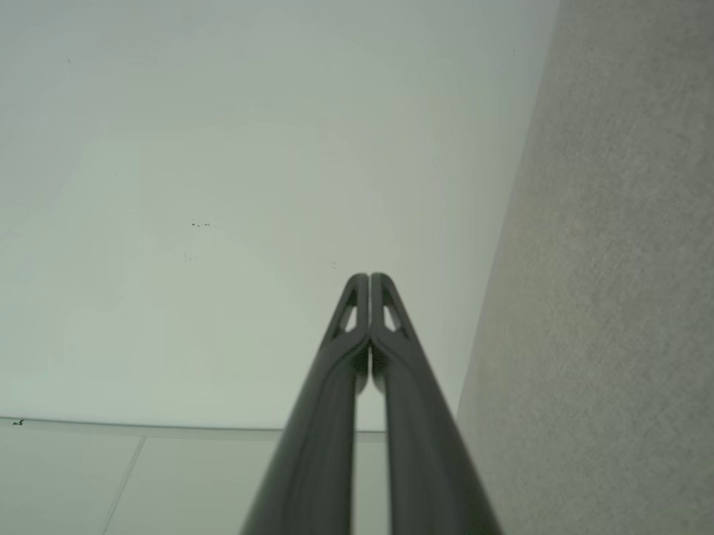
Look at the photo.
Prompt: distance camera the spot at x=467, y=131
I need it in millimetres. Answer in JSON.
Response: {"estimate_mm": 560}

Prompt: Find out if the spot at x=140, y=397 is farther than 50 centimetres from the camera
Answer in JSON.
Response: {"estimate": true}

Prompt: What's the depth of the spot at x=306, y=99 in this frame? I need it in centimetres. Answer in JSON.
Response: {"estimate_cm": 55.2}

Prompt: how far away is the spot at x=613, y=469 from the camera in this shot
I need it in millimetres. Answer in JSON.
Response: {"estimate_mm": 210}

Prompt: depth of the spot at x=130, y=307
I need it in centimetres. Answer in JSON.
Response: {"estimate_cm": 85.7}

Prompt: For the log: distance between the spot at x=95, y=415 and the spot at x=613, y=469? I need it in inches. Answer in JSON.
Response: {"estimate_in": 54.7}

